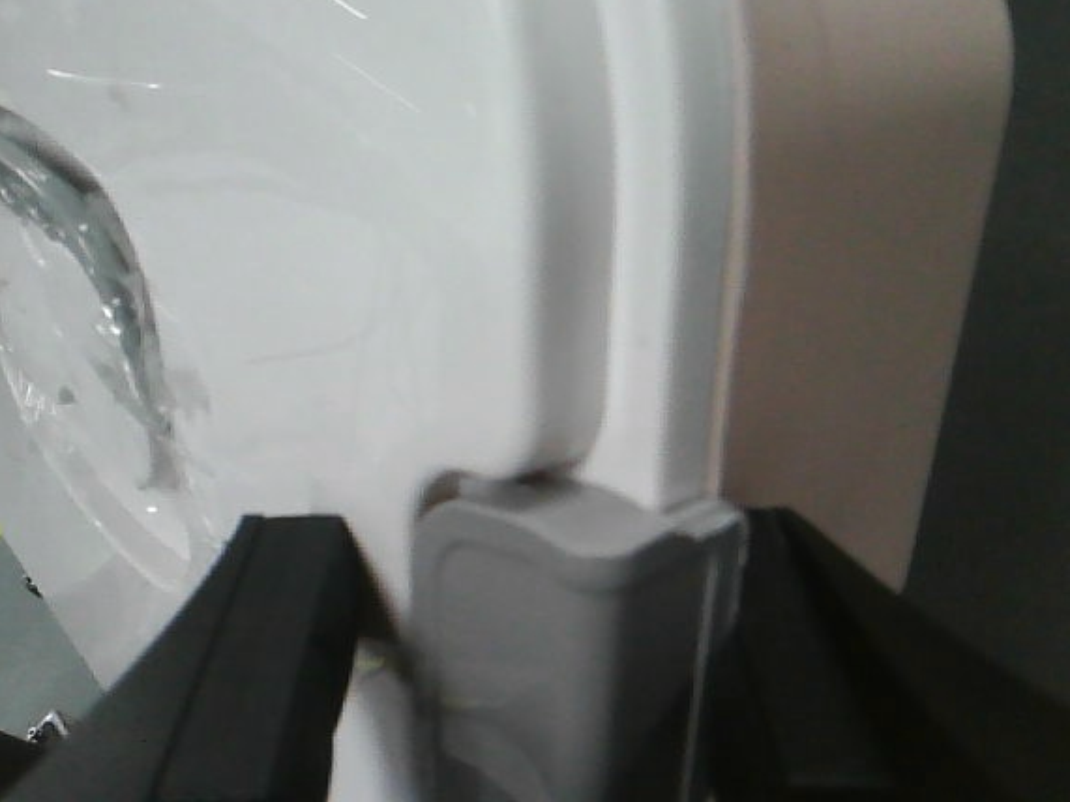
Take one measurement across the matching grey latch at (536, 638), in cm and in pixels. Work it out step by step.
Physical span ≈ 3.4 cm
Edge pixels: (409, 638), (724, 638)
Span in pixels = 724 − 409 = 315 px
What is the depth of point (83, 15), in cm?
13.9
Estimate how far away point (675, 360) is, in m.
0.085
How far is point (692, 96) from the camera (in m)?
0.077
